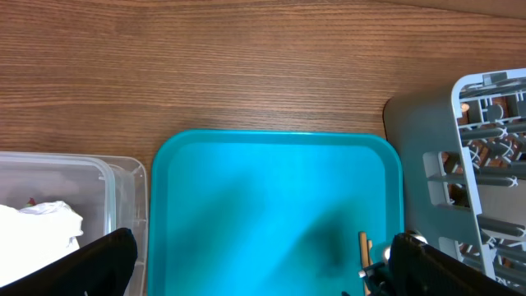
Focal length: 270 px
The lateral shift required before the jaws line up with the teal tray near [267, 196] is 0.005 m to the right.
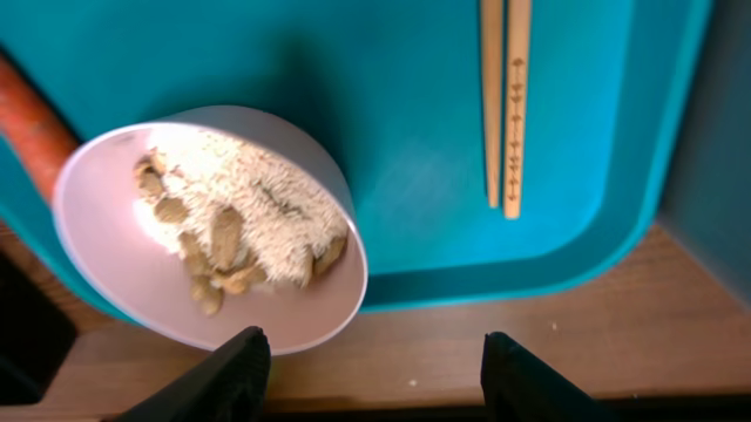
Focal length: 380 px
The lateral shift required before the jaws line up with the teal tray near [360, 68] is 0.005 m to the left.
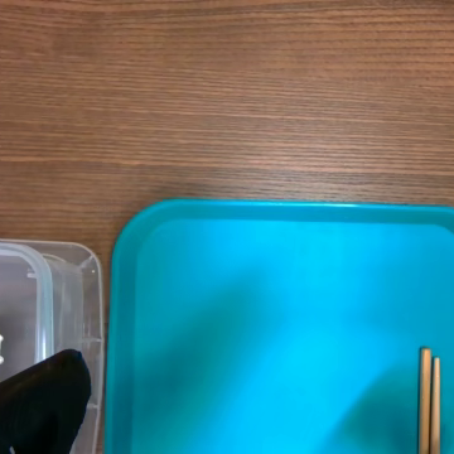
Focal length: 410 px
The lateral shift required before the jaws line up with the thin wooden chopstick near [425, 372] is 0.114 m to the right.
